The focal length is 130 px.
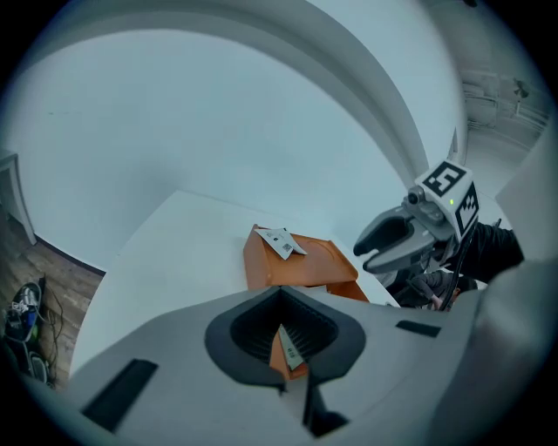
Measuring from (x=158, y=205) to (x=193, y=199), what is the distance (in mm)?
180

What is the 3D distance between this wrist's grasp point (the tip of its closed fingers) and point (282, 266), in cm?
10.5

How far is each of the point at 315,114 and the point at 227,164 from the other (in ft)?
1.27

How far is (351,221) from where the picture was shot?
31.71 inches

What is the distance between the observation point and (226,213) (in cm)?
41.8

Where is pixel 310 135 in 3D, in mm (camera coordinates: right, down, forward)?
(124, -348, 458)

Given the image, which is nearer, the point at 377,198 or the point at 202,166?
the point at 202,166

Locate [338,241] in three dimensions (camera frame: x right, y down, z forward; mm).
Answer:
(333, 107, 698)

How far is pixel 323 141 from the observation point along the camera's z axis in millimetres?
485

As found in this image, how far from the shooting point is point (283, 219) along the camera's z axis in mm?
606

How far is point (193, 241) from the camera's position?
0.846 feet

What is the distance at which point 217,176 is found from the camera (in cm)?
43.7

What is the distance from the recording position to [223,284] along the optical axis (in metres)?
0.21

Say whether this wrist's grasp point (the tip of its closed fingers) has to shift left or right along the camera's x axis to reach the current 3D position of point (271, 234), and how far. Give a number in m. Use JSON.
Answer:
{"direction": "left", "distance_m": 0.023}

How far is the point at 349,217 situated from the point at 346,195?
0.17m

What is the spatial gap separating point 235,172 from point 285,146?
21.2 centimetres

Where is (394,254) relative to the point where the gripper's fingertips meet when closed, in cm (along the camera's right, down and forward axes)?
(14.0, -1.2, 2.5)

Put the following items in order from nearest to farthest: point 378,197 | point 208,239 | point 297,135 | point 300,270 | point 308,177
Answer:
point 300,270 → point 208,239 → point 297,135 → point 308,177 → point 378,197

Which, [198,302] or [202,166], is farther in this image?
[202,166]

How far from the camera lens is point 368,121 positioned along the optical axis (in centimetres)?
48.0

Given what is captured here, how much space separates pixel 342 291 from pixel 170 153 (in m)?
0.67

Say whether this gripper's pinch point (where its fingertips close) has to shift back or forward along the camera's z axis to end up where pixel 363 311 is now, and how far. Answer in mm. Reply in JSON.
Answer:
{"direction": "back", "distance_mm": 53}

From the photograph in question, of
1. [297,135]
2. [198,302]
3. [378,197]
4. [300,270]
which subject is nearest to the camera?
[198,302]

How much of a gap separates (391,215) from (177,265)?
37.6 cm

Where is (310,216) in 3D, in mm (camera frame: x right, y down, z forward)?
(163, -33, 671)

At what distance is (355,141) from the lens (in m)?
0.52
